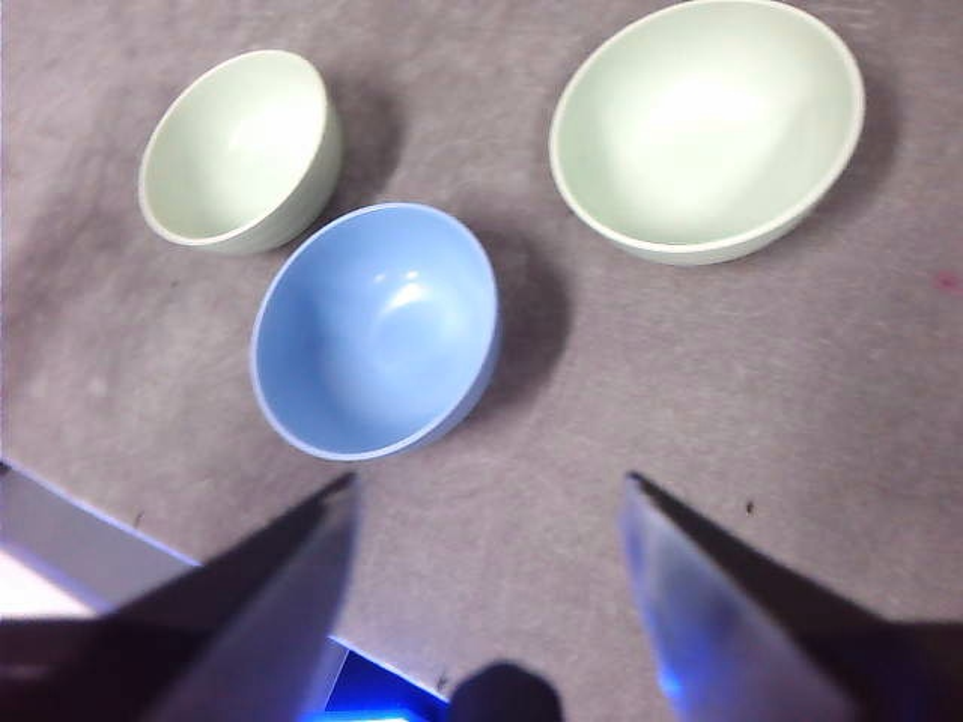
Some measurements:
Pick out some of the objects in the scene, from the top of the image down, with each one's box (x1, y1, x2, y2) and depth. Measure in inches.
- pale green bowl: [549, 0, 865, 265], 14.5 in
- pale green bowl: [138, 50, 342, 254], 18.5 in
- blue bowl: [251, 203, 500, 460], 15.7 in

